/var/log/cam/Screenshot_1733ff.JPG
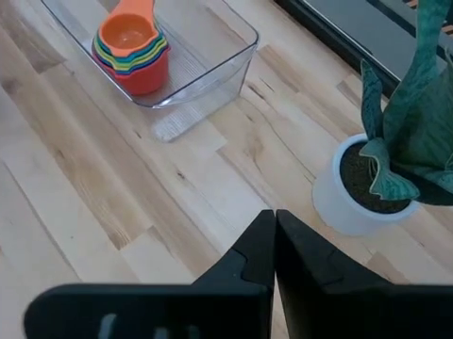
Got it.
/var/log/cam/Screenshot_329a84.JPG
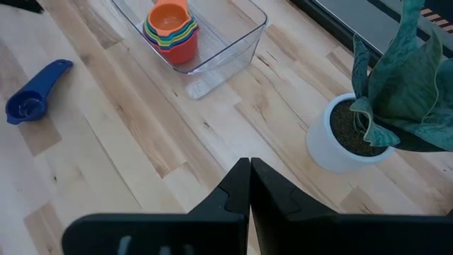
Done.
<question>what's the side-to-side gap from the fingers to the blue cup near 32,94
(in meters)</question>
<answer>left by 0.326 m</answer>
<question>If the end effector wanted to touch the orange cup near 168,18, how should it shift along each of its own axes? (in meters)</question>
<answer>left by 0.107 m; up by 0.093 m; forward by 0.300 m</answer>
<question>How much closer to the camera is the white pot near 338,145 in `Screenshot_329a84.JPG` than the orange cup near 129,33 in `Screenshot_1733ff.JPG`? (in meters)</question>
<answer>0.073 m</answer>
